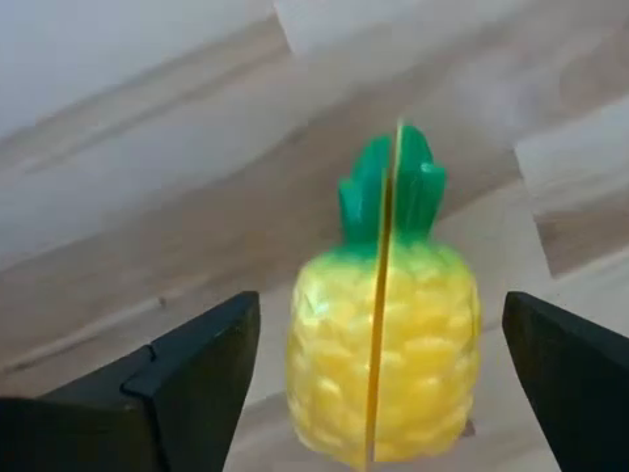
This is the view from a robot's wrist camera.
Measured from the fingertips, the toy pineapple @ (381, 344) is 0.019 meters away.
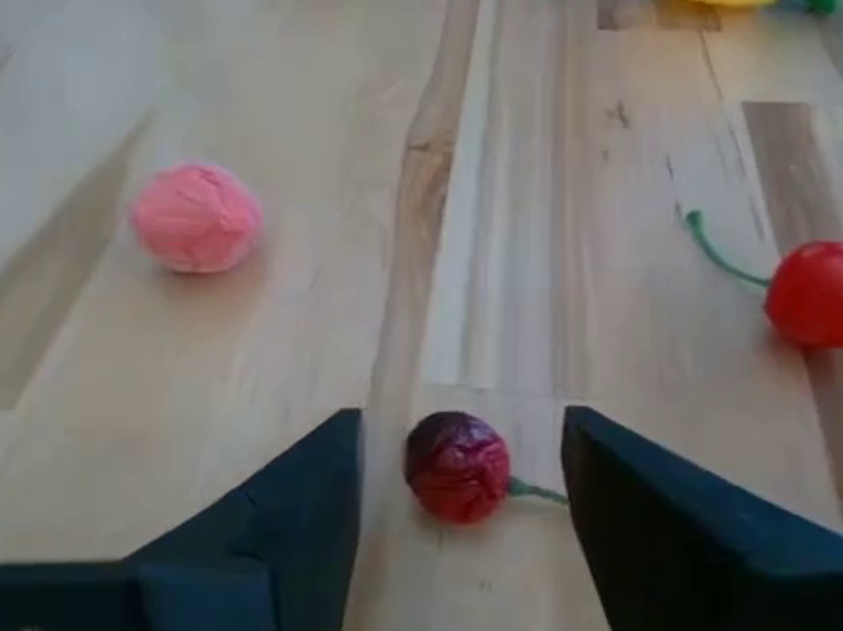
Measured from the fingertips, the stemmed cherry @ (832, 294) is 0.084 meters away.
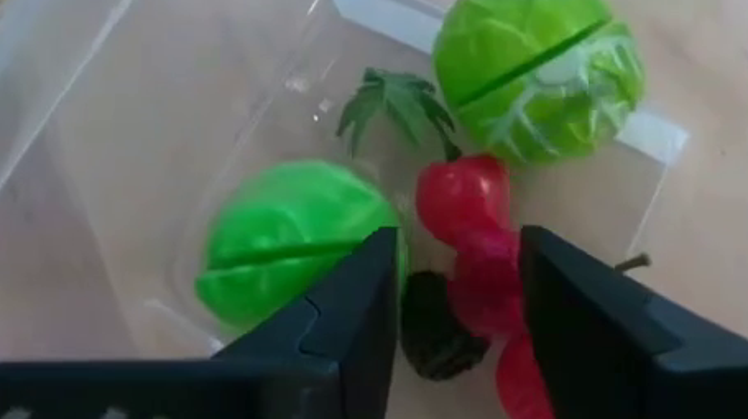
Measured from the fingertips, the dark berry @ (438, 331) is 0.032 meters away.
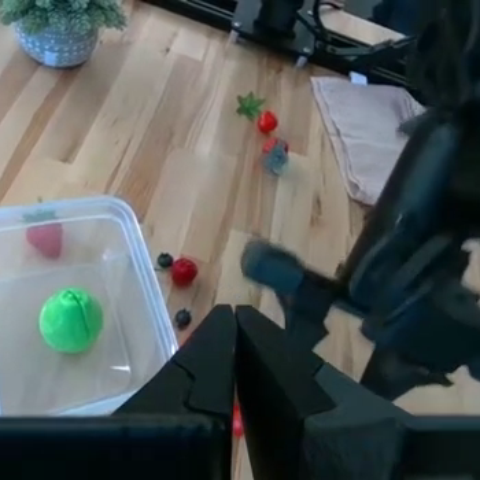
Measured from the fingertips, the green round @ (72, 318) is 0.269 meters away.
